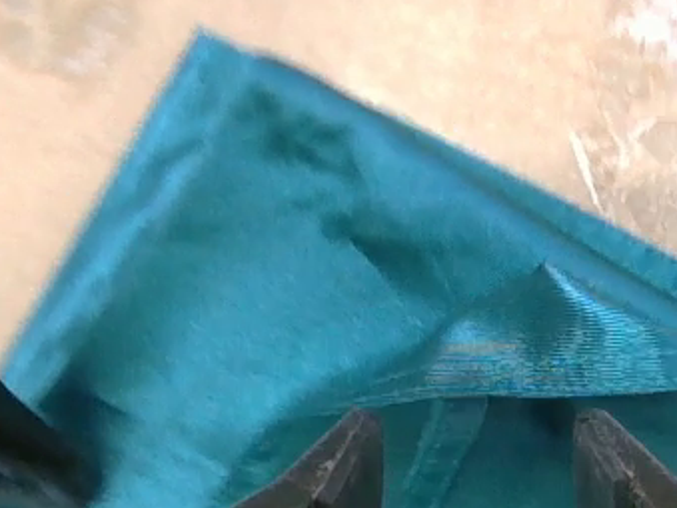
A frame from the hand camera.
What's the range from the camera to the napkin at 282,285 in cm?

Approximately 22.2 cm

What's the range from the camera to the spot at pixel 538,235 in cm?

Approximately 19.4 cm

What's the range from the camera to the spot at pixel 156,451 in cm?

Approximately 22.7 cm

